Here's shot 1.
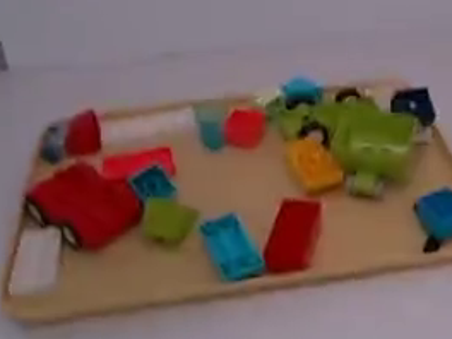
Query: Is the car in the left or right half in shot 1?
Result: left
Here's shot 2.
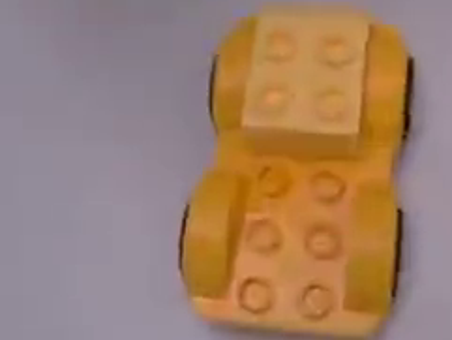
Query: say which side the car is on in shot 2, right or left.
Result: right
